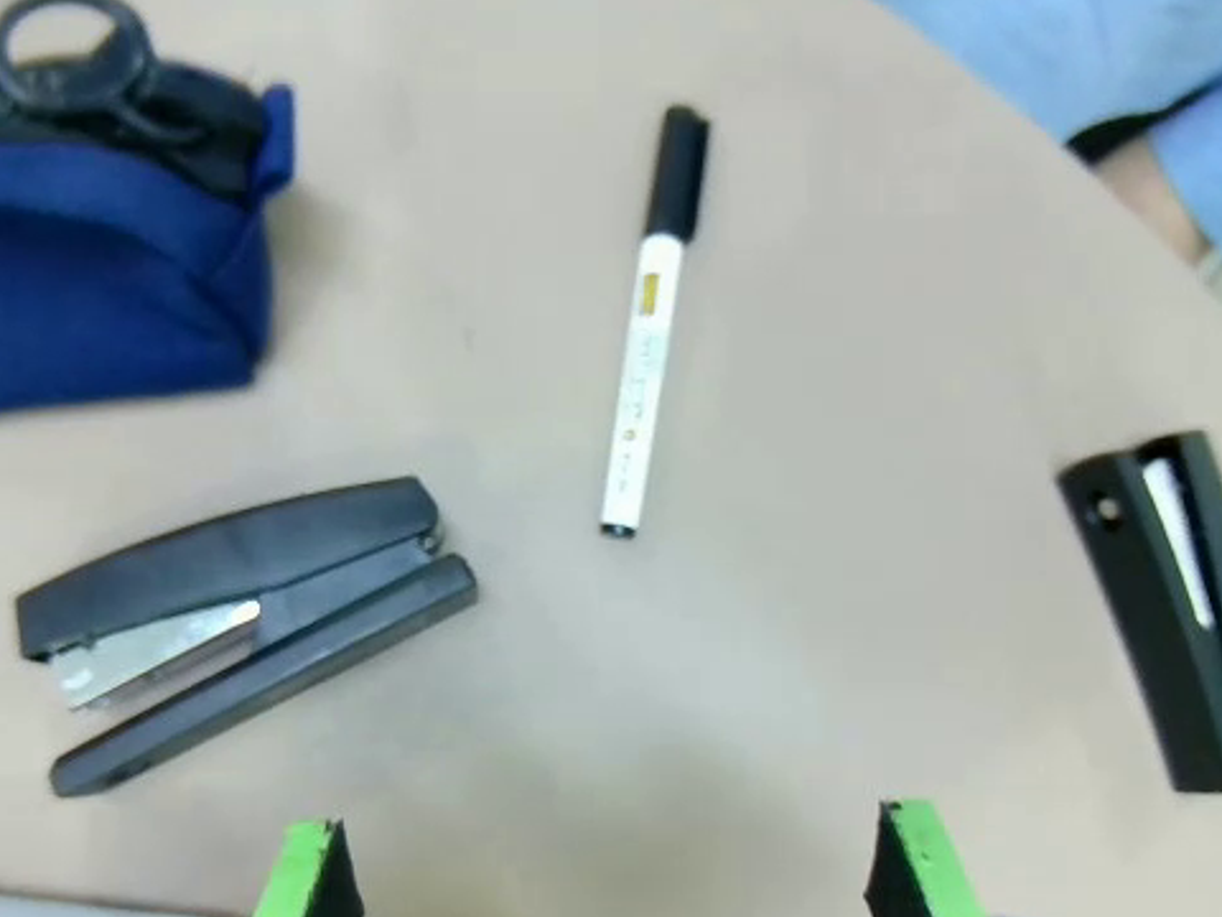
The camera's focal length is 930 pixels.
Query: If this photo were flipped top to bottom, would the stapler at (243, 627) appear to the left or right of the marker at (645, 327)?
Result: left
Query: If the stapler at (243, 627) is tapped gently on its left side as the camera sees it, so it shifts a bit, are the marker at (645, 327) and the stapler at (243, 627) closer together or further apart afterwards?
Result: closer together
